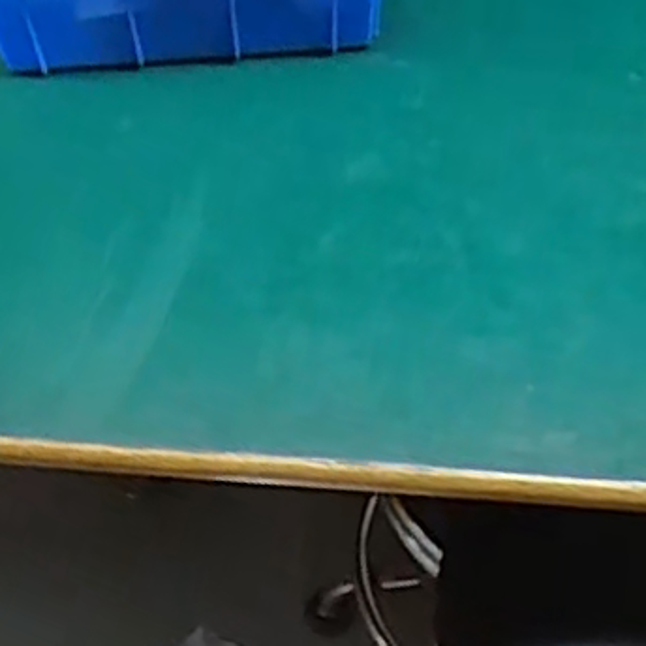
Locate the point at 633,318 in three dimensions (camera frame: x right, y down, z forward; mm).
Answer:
(126, -2, 450)

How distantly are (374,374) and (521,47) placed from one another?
0.194 m

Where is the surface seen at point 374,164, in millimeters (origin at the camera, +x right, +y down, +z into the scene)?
(24, -73, 499)

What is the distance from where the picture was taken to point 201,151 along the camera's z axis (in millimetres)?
506

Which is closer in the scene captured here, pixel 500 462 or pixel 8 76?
pixel 500 462

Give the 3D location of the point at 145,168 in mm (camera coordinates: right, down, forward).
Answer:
(-82, -72, 499)

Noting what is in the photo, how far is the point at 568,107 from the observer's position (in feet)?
1.680

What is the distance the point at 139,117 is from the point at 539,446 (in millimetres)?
241

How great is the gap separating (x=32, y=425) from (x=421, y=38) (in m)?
0.269

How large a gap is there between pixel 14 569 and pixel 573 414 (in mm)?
791

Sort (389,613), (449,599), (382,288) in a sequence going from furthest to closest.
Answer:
(389,613) > (449,599) > (382,288)

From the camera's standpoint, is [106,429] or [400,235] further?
[400,235]

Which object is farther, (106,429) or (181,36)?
(181,36)

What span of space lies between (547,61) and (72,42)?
0.748ft

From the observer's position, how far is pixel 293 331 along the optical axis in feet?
1.495

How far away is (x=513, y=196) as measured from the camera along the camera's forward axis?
0.486m

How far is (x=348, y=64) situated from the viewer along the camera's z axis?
0.531m

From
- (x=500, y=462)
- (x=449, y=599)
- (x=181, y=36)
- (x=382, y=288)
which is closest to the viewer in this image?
(x=500, y=462)

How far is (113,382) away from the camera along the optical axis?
1.440ft

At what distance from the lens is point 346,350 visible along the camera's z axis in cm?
44.7

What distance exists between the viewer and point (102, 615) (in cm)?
108.7

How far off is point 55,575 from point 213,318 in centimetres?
70.6

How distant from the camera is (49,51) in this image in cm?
51.7
